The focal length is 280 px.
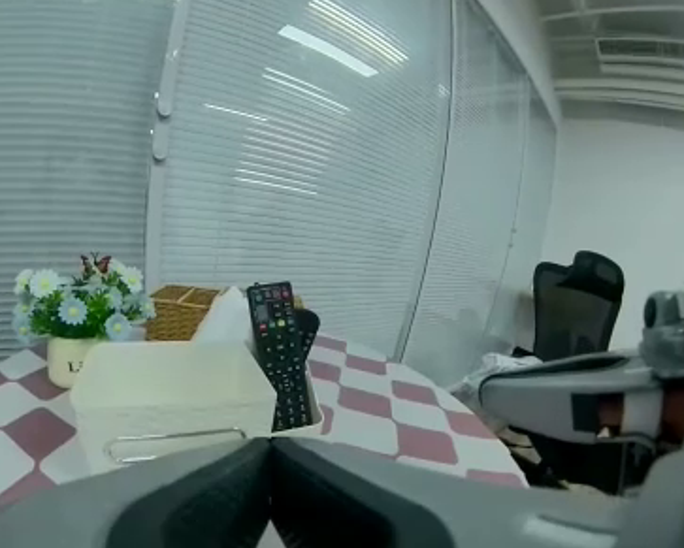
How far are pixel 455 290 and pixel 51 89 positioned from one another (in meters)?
1.766

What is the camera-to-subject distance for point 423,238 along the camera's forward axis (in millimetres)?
1247

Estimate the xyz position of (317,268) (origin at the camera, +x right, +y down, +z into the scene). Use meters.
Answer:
(-0.075, -0.018, 0.890)

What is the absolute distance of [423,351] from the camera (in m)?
1.497

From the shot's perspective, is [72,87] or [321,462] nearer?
[321,462]

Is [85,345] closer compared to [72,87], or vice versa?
[85,345]

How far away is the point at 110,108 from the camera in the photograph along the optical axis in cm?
42.7

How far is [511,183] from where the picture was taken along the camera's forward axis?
1.869 metres

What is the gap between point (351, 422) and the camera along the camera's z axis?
1.226 ft

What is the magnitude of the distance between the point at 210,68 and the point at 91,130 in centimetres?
30.3

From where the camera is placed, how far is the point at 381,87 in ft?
2.999

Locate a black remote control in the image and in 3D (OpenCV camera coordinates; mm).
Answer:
(276, 356), at (-67, 87, 284)

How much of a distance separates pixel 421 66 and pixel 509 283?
1.837 m

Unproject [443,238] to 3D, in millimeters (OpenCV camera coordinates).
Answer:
(476, -169, 1352)

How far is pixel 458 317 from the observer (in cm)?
170.6

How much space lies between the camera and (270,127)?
26.88 inches

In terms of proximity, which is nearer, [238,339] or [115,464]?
[115,464]

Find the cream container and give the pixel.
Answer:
(162, 398)
